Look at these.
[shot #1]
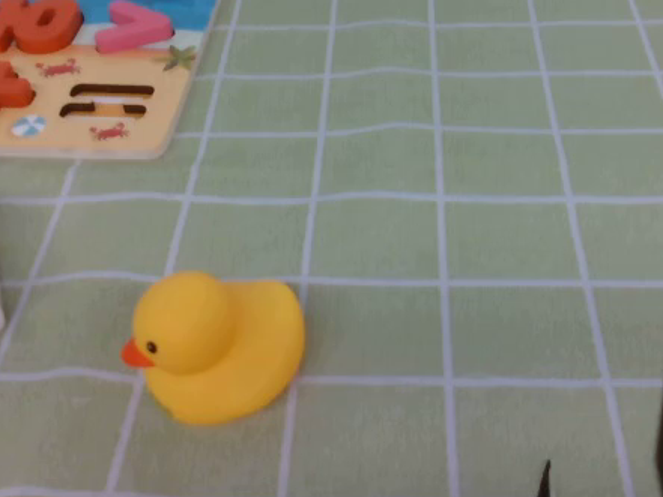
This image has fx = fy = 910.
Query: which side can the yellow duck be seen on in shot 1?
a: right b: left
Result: b
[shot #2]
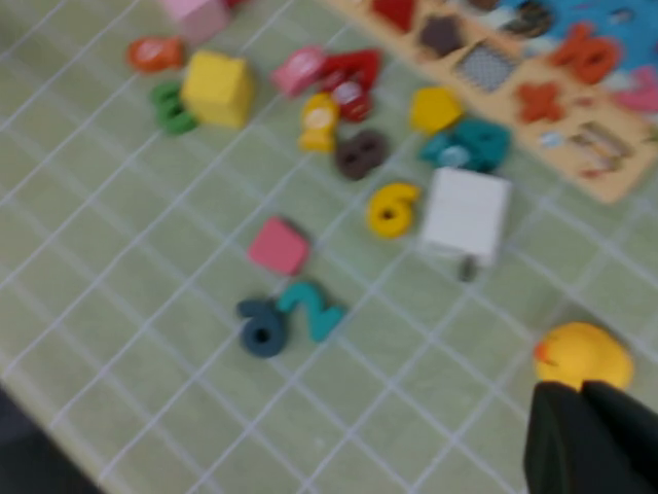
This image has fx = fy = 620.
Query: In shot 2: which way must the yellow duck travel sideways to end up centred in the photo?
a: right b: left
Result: b
